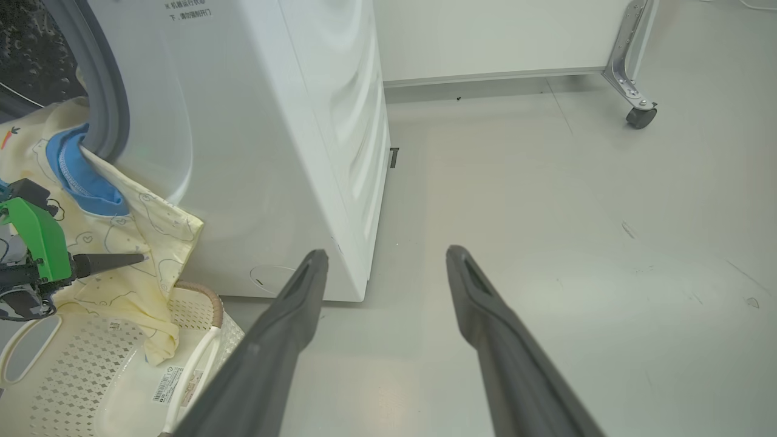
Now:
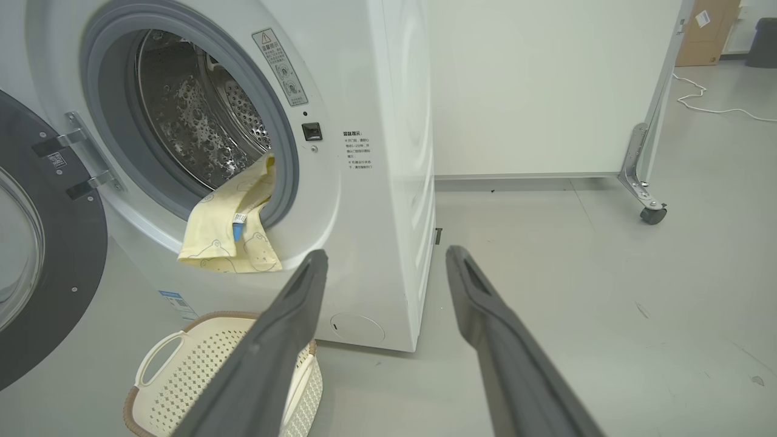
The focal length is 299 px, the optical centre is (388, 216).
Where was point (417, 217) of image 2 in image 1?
[348, 127]
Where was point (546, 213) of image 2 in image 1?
[519, 121]
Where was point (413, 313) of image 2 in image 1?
[354, 257]
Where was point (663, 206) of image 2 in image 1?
[653, 106]
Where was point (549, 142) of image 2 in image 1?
[526, 28]
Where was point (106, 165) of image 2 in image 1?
out of view
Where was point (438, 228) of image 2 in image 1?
[394, 148]
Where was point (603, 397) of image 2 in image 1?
[586, 334]
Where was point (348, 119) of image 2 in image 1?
out of view
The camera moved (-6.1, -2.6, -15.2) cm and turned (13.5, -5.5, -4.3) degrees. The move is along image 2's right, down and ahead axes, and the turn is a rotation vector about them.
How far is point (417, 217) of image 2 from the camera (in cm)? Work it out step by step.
Same point in image 1: (348, 127)
Lens distortion: small
Without the rotation = (348, 127) rotated by (-13.5, 5.5, 4.3) degrees = (382, 199)
Disparity in x = 382 - 417 = -35 px
Pixels from centre = 382 - 388 = -6 px
Depth = (focal length · move right - pixels from centre · move ahead) / disparity = (299 · (-6.1) - (-6) · (-15.2)) / (-35) = (-1823.9 - 91.2) / (-35) = -1915.1 / (-35) = 54.7 cm
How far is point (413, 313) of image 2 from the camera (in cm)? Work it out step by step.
Same point in image 1: (354, 257)
Lens distortion: small
Without the rotation = (354, 257) rotated by (-13.5, 5.5, 4.3) degrees = (376, 330)
Disparity in x = 376 - 413 = -37 px
Pixels from centre = 376 - 388 = -12 px
Depth = (focal length · move right - pixels from centre · move ahead) / disparity = (299 · (-6.1) - (-12) · (-15.2)) / (-37) = (-1823.9 - 182.4) / (-37) = -2006.3 / (-37) = 54.2 cm
